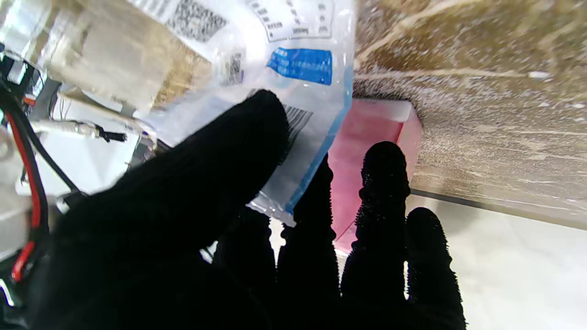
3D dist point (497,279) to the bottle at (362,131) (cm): 47.9
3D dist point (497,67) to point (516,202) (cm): 33.0
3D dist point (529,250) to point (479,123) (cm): 42.6
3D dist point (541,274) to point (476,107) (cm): 45.7
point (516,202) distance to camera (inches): 13.4
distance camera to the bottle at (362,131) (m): 0.172
